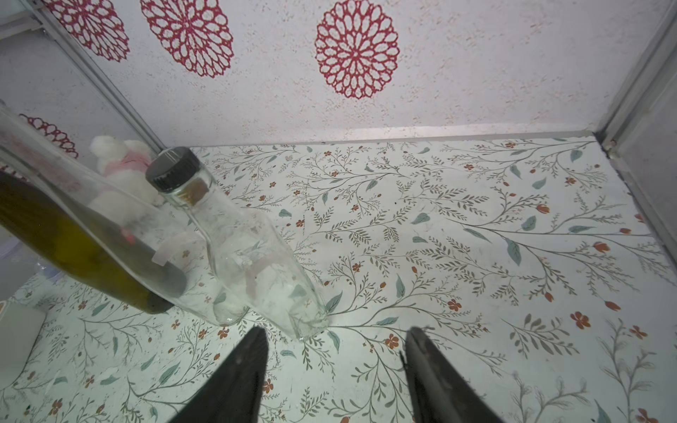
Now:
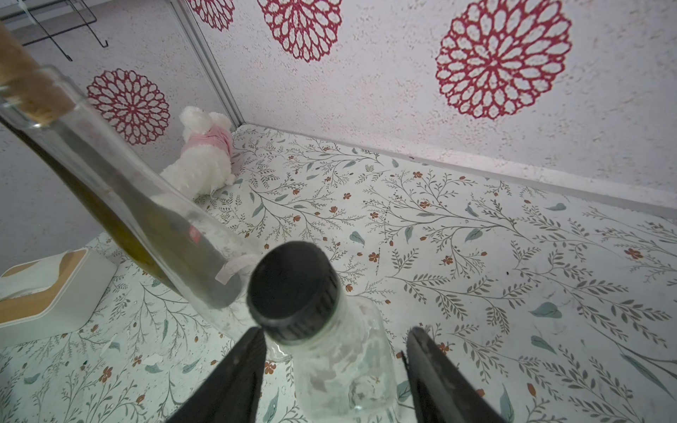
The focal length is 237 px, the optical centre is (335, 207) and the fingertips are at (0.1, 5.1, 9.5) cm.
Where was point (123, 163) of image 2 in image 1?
[42, 148]
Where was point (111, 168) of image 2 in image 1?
[28, 149]
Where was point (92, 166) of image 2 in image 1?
[9, 146]
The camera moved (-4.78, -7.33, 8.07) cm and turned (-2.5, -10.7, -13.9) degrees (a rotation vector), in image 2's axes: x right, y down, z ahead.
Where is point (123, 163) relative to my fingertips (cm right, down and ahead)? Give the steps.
Match in image 1: (42, 148)
Lens distortion: small
Corrected for the turn = (42, 148) rotated by (2.5, 10.7, 13.9) degrees = (149, 95)
Shift in y = 95 - 163 = -68 px
Pixels from centre = 95 - 207 = -112 px
Depth = (focal length × move down - pixels from centre × move ahead) / shift = (237 × (-7.33) - (-112) × 8.07) / (-68) = (-1737.21 - (-903.84)) / (-68) = -833.37 / (-68) = 12.3 cm
Right of the camera ≈ -11.0 cm
Down from the camera ≈ -2.1 cm
Offset = (right, down, depth) - fingertips = (-11.0, -2.1, 12.3) - (0.1, 5.1, 9.5) = (-11.1, -7.2, 2.8) cm
Between the fingers? no
